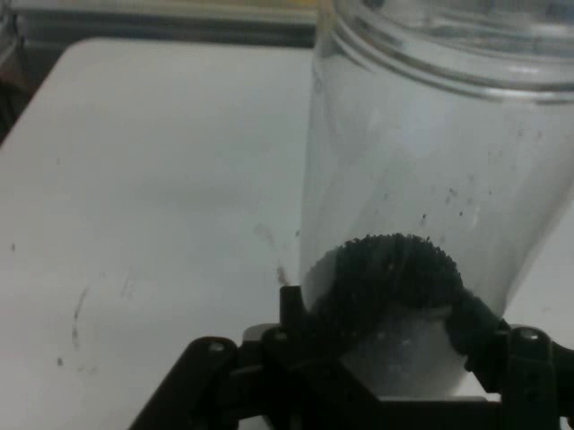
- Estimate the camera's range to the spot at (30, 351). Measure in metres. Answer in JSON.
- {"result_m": 0.290}
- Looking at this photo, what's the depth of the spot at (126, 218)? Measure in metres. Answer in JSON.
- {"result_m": 0.362}
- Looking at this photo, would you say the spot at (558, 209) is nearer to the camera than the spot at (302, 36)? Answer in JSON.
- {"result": true}
